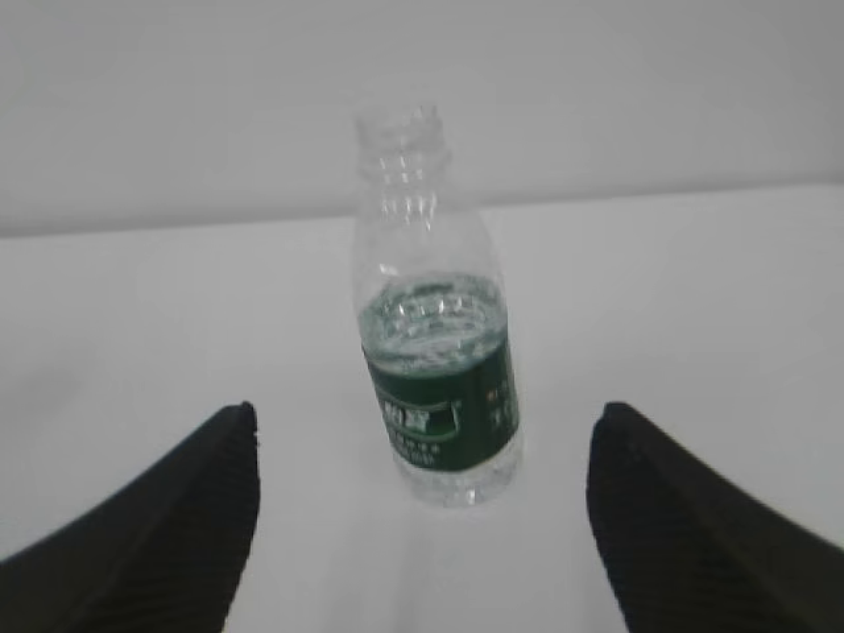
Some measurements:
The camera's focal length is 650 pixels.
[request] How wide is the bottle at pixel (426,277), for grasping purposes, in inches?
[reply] 2.2 in
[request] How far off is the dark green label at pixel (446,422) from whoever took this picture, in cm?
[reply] 25.0 cm
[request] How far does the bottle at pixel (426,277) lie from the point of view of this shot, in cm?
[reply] 23.3 cm
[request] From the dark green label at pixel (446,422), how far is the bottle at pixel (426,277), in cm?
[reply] 5.9 cm
